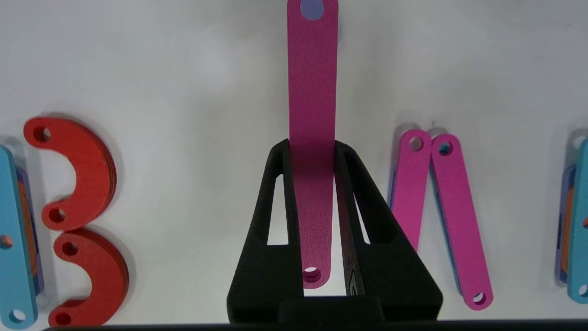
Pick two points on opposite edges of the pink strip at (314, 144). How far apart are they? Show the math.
True size: about 1.8 cm
Edge pixels: (289, 144), (334, 144)
Size in pixels = 334 - 289 = 45 px
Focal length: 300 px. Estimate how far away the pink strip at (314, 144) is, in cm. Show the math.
Depth = focal length * true size / size in pixels = 300 * 1.8 / 45 = 12.0 cm
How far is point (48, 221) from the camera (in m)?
0.182
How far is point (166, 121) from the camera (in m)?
0.185
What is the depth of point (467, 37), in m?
0.187
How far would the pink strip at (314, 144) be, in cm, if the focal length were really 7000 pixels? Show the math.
Depth = focal length * true size / size in pixels = 7000 * 1.8 / 45 = 280.0 cm
